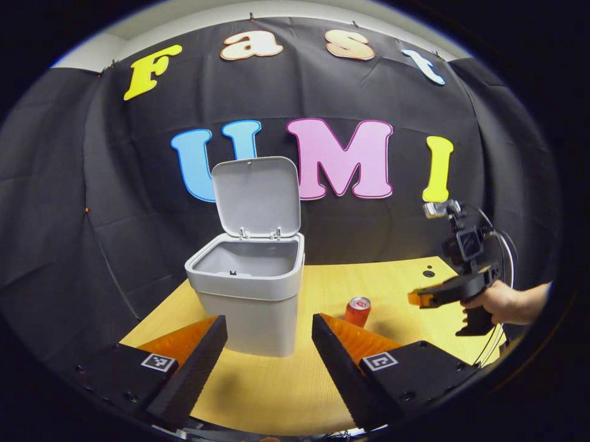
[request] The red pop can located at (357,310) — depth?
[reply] 411 mm.
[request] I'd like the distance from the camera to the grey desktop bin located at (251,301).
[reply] 288 mm.
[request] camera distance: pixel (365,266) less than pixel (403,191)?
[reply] No.
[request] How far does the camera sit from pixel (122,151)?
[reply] 532 mm.
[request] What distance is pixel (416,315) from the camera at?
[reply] 466 mm.
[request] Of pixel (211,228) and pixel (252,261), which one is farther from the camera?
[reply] Pixel (211,228).
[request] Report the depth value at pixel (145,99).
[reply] 466 mm.
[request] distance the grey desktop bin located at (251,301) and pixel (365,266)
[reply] 617 mm.
